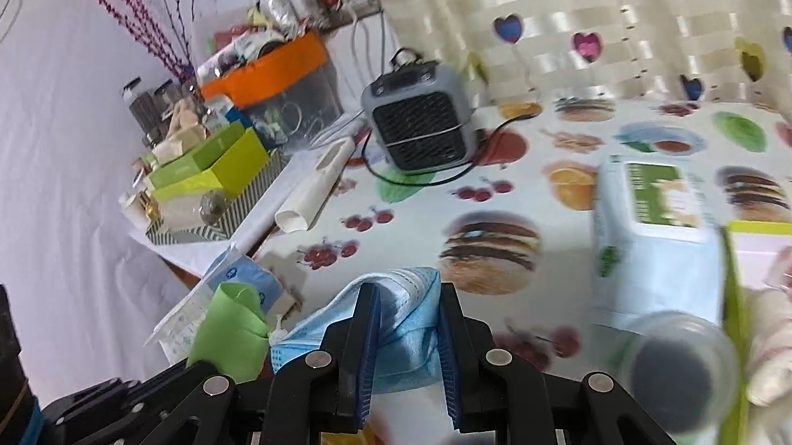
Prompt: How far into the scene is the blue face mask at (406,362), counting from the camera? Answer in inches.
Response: 4.0

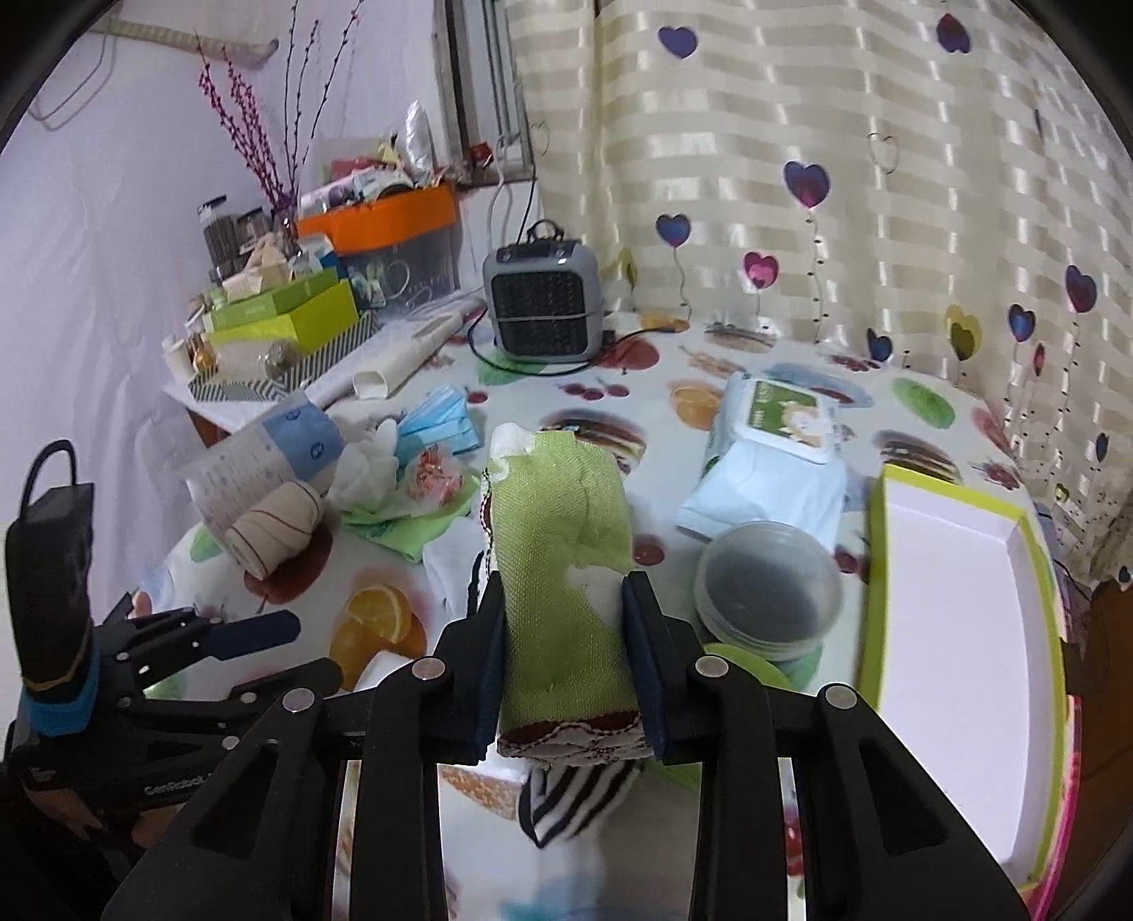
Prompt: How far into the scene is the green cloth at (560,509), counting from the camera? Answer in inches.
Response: 4.9

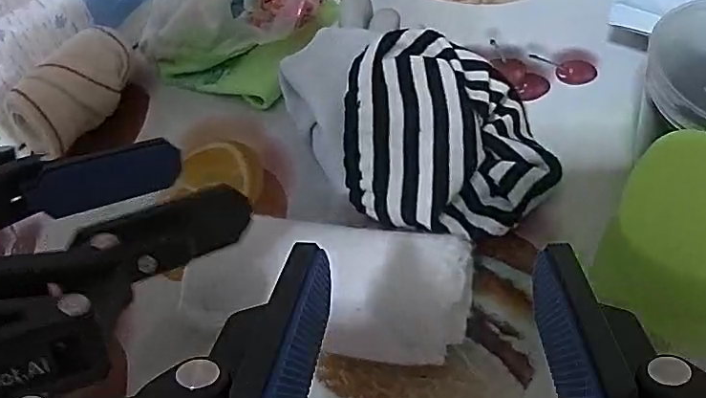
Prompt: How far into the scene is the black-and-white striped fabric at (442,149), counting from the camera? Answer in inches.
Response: 7.8

